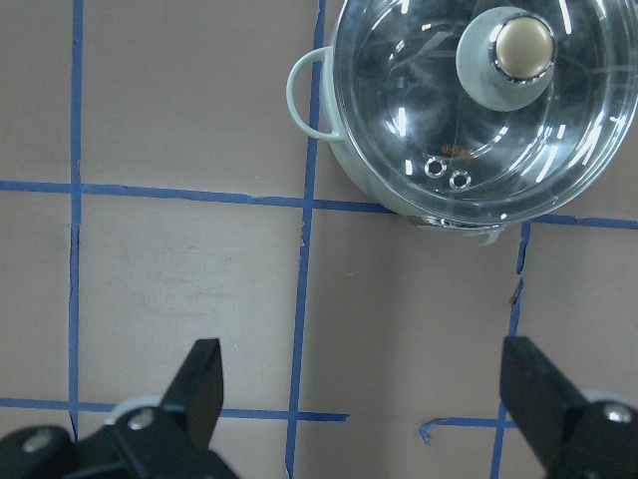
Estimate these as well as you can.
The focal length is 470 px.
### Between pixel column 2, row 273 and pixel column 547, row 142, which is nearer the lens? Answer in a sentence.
In the depth comparison of pixel column 547, row 142 and pixel column 2, row 273, the closer one is pixel column 547, row 142.

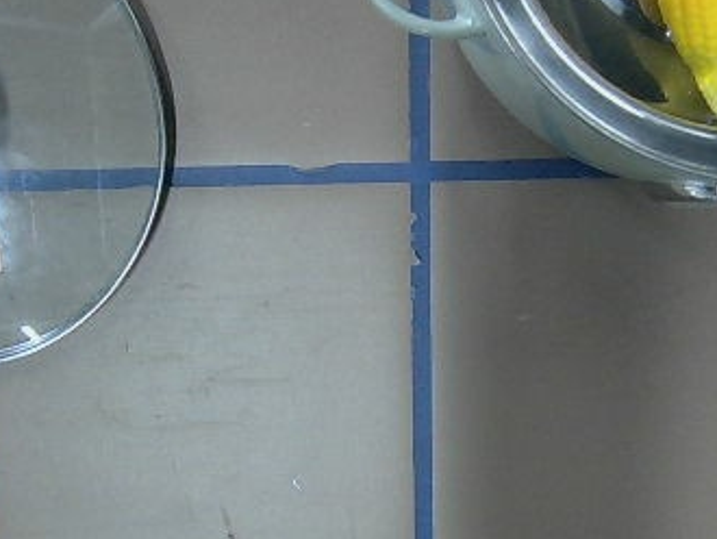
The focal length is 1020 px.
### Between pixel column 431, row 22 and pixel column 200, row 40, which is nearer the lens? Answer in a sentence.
In the depth comparison of pixel column 200, row 40 and pixel column 431, row 22, the closer one is pixel column 431, row 22.

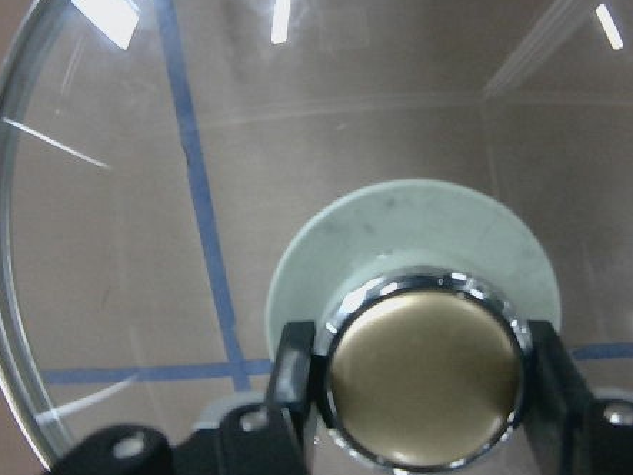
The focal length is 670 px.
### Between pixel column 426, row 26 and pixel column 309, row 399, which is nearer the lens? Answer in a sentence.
In the depth comparison of pixel column 309, row 399 and pixel column 426, row 26, the closer one is pixel column 309, row 399.

